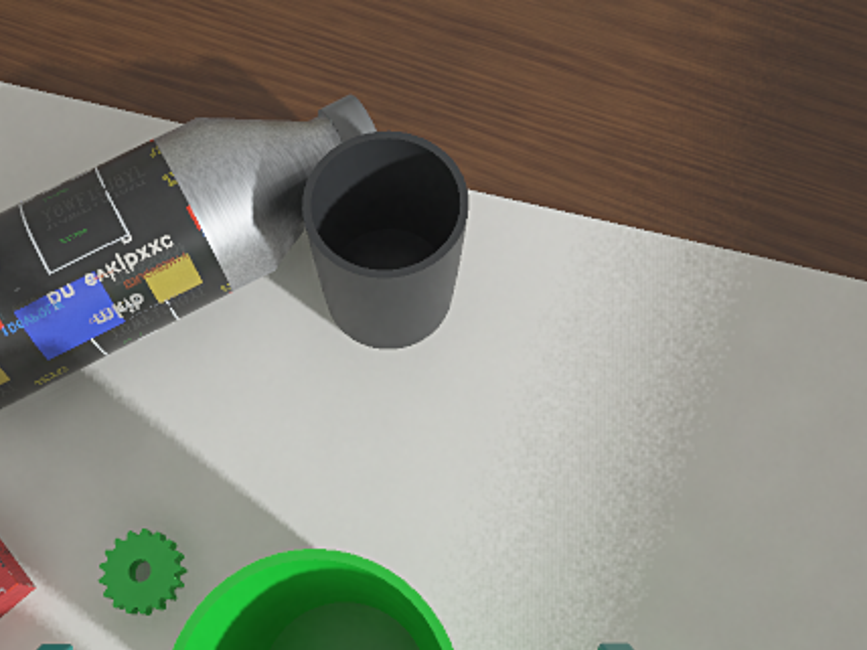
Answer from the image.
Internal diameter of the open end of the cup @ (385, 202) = 0.048 meters
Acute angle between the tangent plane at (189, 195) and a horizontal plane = 19°
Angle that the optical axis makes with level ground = 68°
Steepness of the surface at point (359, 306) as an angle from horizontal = 89°
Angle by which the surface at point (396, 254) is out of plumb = 90°
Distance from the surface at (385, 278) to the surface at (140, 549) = 0.132 meters
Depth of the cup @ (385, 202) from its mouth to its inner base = 0.060 meters
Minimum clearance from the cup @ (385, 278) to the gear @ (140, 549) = 0.102 meters
